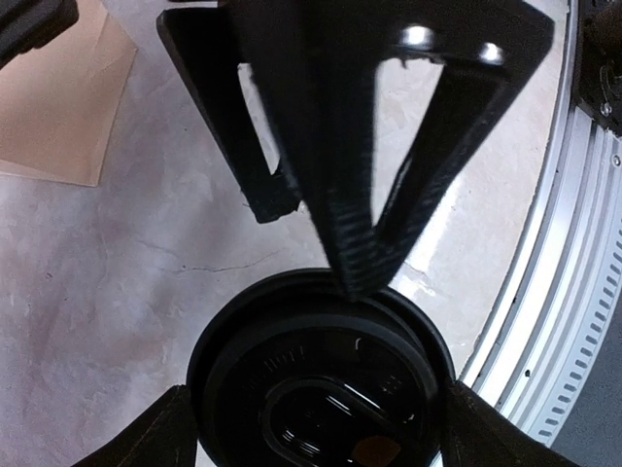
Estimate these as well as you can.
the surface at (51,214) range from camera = 8.1 inches
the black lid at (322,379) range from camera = 3.4 inches
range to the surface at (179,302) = 8.1 inches
